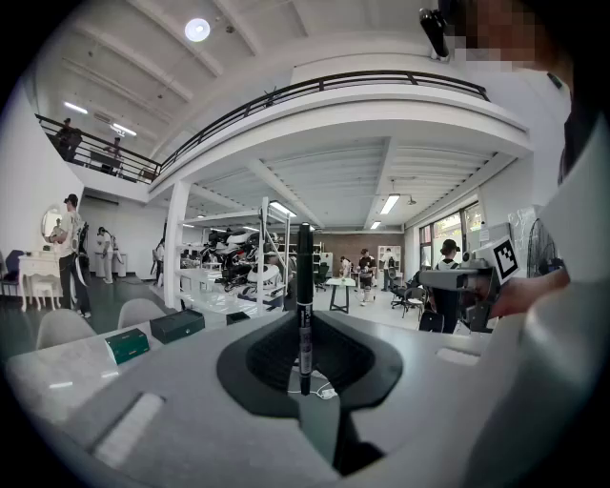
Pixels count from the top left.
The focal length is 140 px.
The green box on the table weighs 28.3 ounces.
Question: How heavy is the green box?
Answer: The green box weighs 28.3 ounces.

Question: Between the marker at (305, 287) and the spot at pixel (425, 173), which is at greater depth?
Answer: The spot at pixel (425, 173)

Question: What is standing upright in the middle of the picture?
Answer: A black marker pen

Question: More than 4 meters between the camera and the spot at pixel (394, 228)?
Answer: Yes

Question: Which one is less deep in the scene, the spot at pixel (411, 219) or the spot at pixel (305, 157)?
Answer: The spot at pixel (305, 157)

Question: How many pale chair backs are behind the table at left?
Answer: Two

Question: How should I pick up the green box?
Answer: Grip it firmly by its opposite sides and lift it level so it doesn't tip open.

